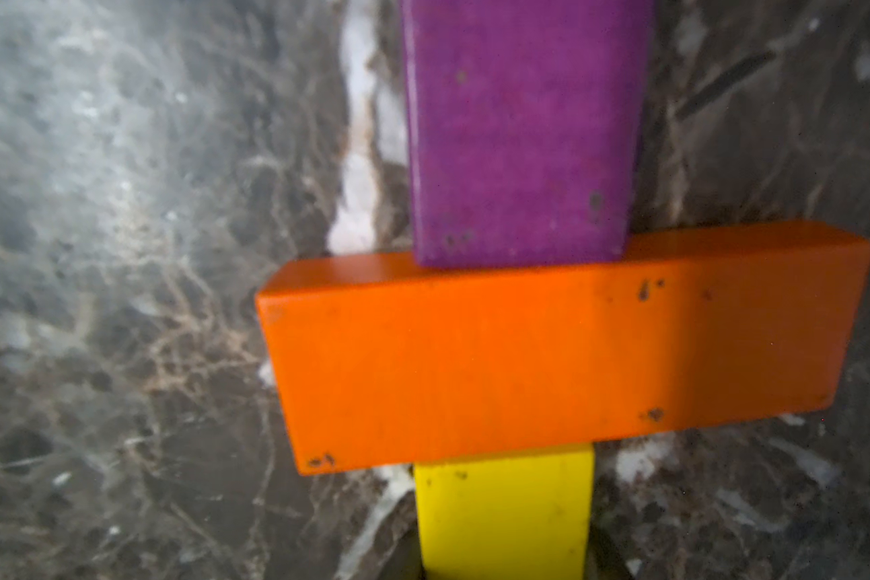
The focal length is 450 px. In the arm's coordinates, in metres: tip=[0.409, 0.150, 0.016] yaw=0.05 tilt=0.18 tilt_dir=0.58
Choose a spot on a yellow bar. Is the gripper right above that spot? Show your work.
Yellow bar: at (504, 561)
Going straight down, the gripper lands at: (499, 550)
Error right in the image ~ -0.001 m
Error up in the image ~ 0.010 m, ignoring height (the point only appears below the landing spot because of the viewpoint)
Image right, in the arm's axes = (cos(yaw), sin(yaw)) = (cos(0.05), sin(0.05)) = (0.999, 0.050)
Image up, in the arm's axes = (-sin(yaw), cos(yaw)) = (-0.050, 0.999)
Move = error right * image right + error up * image up = -0.001 * (0.999, 0.050) + 0.010 * (-0.050, 0.999) = (-0.001, 0.010) m
New position = tip + move = (0.409, 0.150) + (-0.001, 0.010) = (0.408, 0.160) m
Length of the move = sqrt((-0.001)**2 + 0.010**2) = 0.010 m
Lined up (within 0.02 m)? 0.010 < 0.02, so yes
